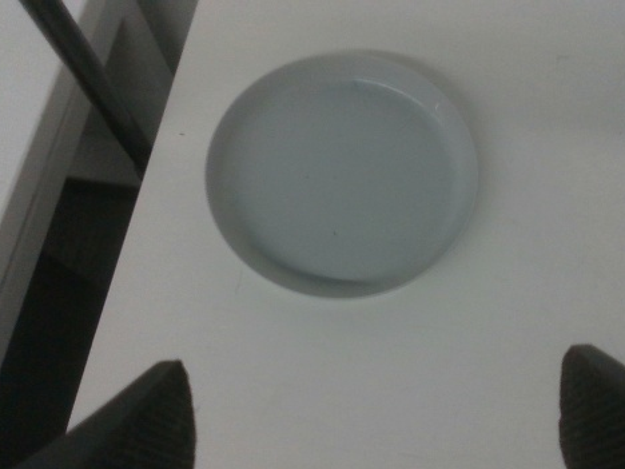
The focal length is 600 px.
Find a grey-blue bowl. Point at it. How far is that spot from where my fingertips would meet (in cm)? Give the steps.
Where the fingertips would meet: pixel (388, 389), depth ≈ 11.9 cm
Grey-blue bowl: pixel (342, 174), depth ≈ 42.0 cm
Forward = object depth - fingertip depth = 42.0 - 11.9 = 30.1 cm
Right of the fingertips ≈ -2.3 cm
Down from the fingertips ≈ -7.7 cm
Distance = sqrt(forward^2 + right^2 + down^2) = sqrt(30.1^2 + (-2.3)^2 + (-7.7)^2) = 31.2 cm
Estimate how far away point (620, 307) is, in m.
0.386
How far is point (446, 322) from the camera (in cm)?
38.5
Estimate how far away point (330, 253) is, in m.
0.401
